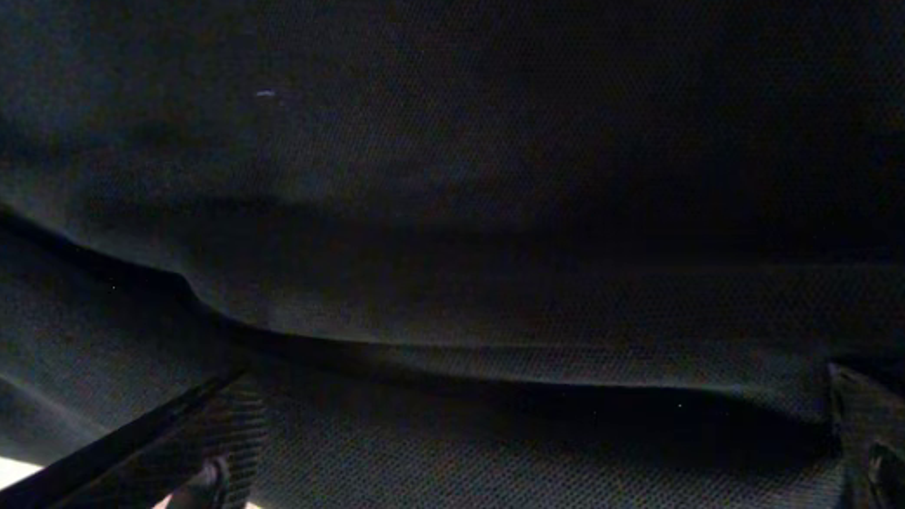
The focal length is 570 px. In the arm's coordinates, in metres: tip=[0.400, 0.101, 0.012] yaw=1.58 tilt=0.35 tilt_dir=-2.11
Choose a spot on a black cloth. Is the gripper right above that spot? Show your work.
Black cloth: at (521, 158)
Where the gripper would land: (553, 354)
Gap right in the picture ≈ -0.009 m
Gap up in the picture ≈ 0.037 m
Picture right, in the arm's axes = (cos(yaw), sin(yaw)) = (cos(1.58), sin(1.58)) = (-0.009, 1.000)
Picture up, in the arm's axes = (-sin(yaw), cos(yaw)) = (-1.000, -0.009)
Move = gap right × picture right + gap up × picture up = -0.009 × (-0.009, 1.000) + 0.037 × (-1.000, -0.009) = (-0.037, -0.009) m
New position = tip + move = (0.400, 0.101) + (-0.037, -0.009) = (0.363, 0.092) m
Distance to move = √((-0.037)² + (-0.009)²) = 0.038 m
Lined up (within 0.02 m)? 0.038 ≥ 0.02, so no
